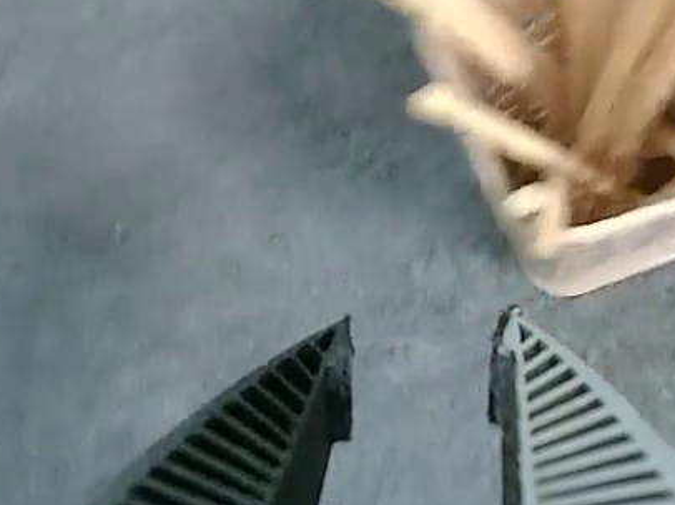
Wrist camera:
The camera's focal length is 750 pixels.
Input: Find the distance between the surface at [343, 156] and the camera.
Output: About 33.8 centimeters
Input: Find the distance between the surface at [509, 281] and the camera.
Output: About 31.0 centimeters
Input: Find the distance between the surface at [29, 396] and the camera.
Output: About 36.3 centimeters
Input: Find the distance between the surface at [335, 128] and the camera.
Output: About 34.1 centimeters
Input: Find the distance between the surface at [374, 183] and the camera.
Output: About 33.2 centimeters
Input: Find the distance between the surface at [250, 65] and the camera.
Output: About 35.7 centimeters
